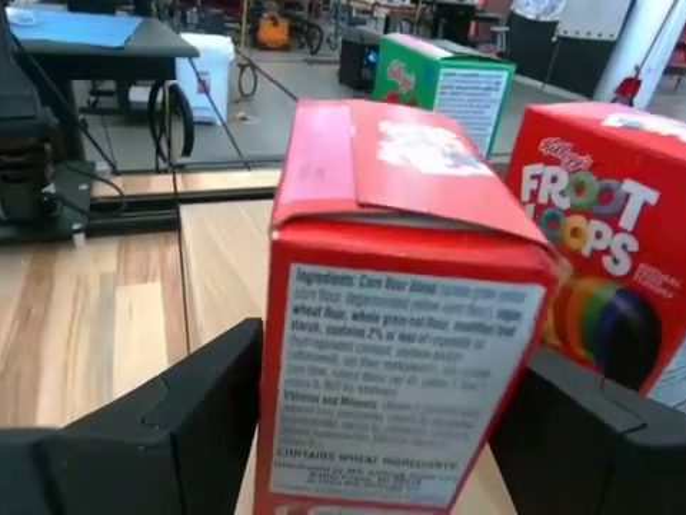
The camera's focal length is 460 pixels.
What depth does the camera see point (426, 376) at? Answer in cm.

7.7 cm

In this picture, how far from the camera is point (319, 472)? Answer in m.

0.090 m

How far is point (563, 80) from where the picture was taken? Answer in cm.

525.6 cm

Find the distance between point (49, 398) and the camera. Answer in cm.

34.1 cm

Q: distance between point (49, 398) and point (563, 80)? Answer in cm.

597.6 cm

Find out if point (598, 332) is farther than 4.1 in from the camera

yes

